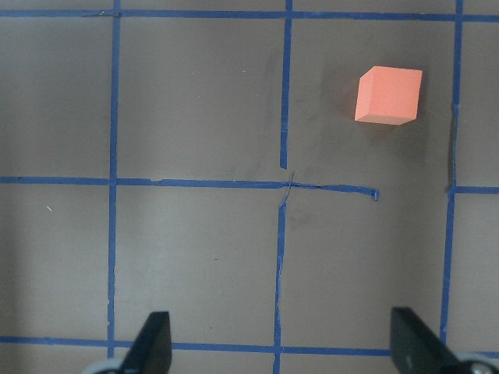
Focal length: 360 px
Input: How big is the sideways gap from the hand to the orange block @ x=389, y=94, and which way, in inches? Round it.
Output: right 6
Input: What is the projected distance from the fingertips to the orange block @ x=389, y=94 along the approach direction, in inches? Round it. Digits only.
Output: 12
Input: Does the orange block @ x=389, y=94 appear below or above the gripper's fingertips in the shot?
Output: above
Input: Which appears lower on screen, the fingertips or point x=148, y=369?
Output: point x=148, y=369
